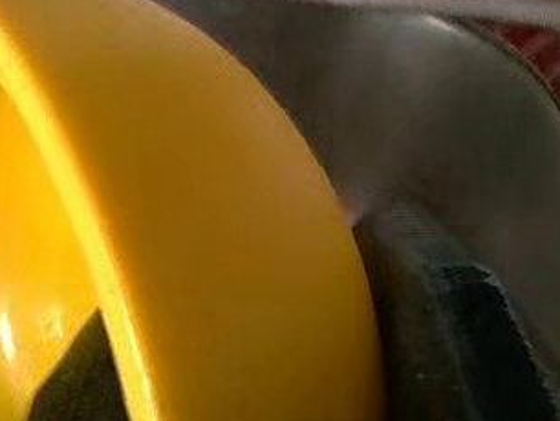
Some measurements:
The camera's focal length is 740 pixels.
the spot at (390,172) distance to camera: 37 centimeters.
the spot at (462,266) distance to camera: 8 centimeters.
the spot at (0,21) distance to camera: 6 centimeters.
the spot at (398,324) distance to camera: 7 centimeters.
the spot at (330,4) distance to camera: 33 centimeters.
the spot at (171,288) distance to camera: 6 centimeters.
